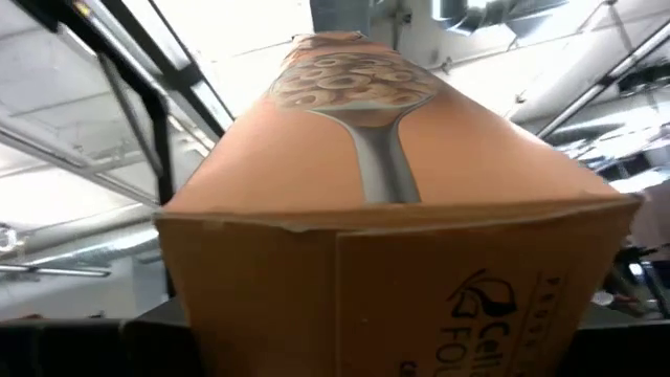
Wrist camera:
Is the spot at pixel x=6, y=273 nearer to the point the photo was taken from than the spot at pixel x=169, y=125? Write 1 for yes and 0 for no.
0

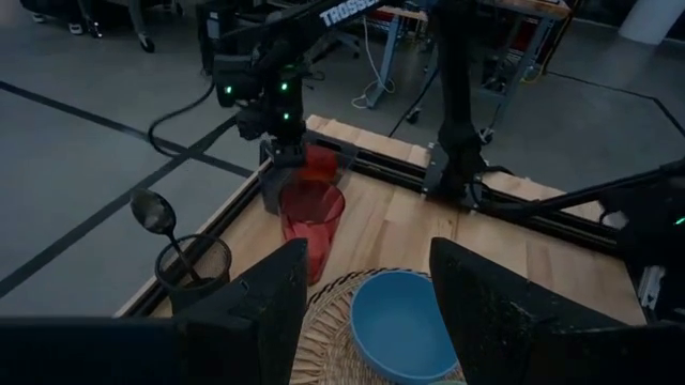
Is the spot at pixel x=95, y=252 nearer to the point the photo was taken from than the spot at pixel x=247, y=144? Write 1 for yes and 0 for no.
1

